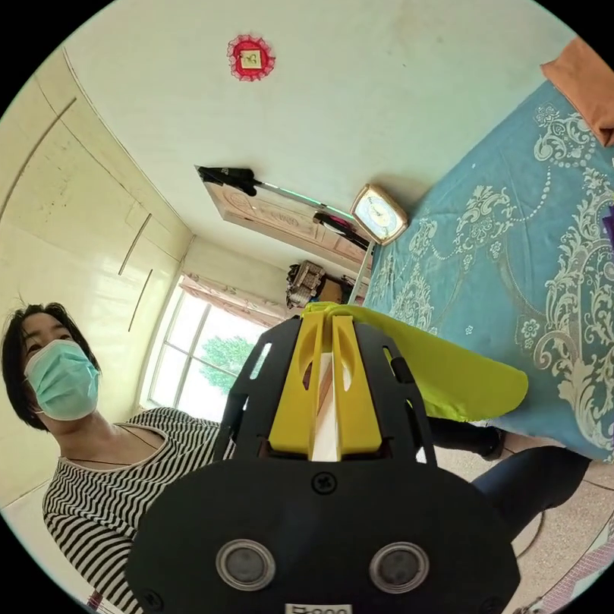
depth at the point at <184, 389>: 5.06m
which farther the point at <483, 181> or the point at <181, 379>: the point at <181, 379>
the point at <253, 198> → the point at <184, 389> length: 5.05m
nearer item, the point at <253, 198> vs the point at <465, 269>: the point at <465, 269>
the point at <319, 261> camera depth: 3.92m
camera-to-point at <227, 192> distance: 2.80m
